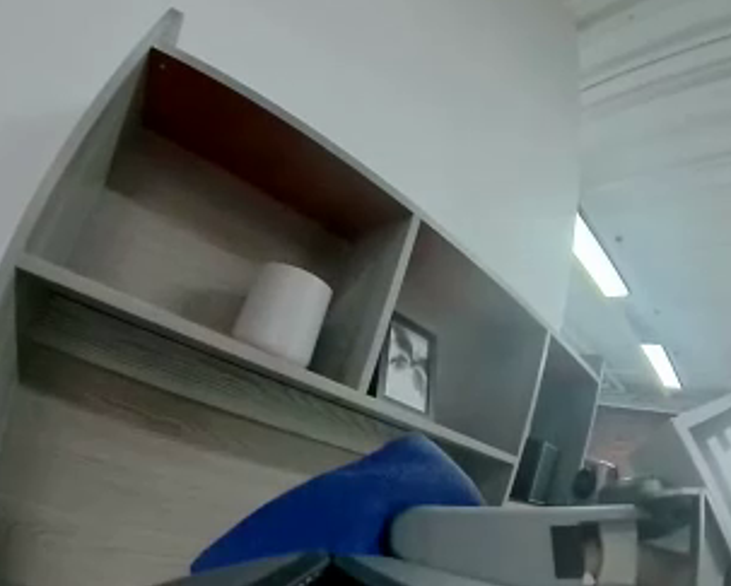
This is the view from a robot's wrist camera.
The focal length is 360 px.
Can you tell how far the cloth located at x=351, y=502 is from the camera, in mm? 129 mm.
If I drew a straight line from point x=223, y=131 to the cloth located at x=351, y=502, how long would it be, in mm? 376 mm.
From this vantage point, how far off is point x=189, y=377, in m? 0.353 m.
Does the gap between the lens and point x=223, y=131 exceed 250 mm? Yes.
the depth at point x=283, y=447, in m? 0.423 m.
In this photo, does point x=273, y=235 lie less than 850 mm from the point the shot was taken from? Yes.
